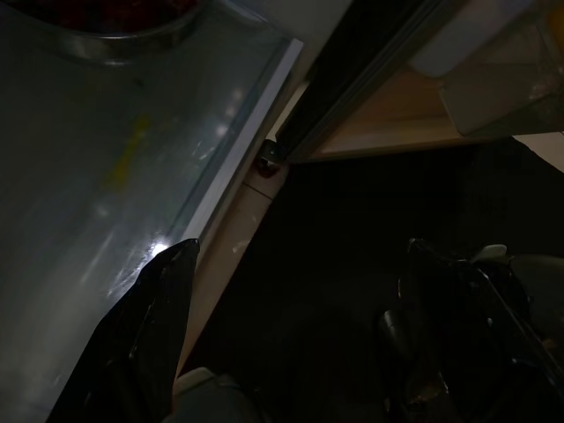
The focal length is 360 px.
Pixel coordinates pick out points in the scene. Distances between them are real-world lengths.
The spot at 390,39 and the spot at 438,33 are 3.9 centimetres apart.
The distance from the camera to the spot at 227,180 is 27.2 centimetres.
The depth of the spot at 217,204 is 26.4 centimetres.
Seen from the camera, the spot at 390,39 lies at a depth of 31.6 centimetres.
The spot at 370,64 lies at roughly 34.8 centimetres from the camera.
